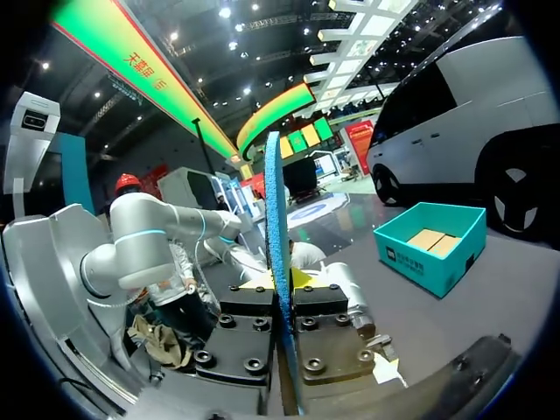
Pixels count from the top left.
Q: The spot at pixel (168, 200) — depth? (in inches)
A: In camera coordinates, the spot at pixel (168, 200) has a depth of 188.1 in.
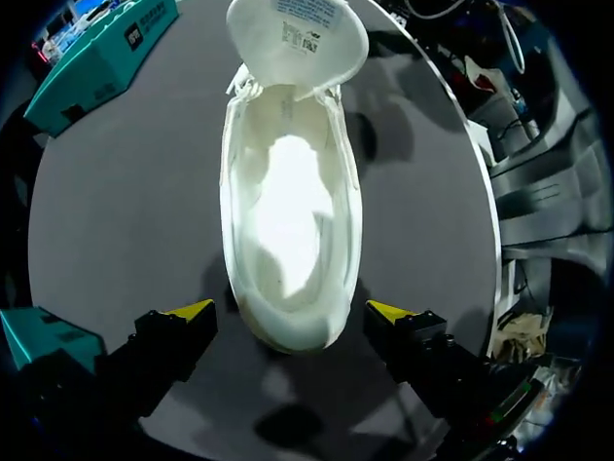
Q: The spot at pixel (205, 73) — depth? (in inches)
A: In camera coordinates, the spot at pixel (205, 73) has a depth of 8.2 in.
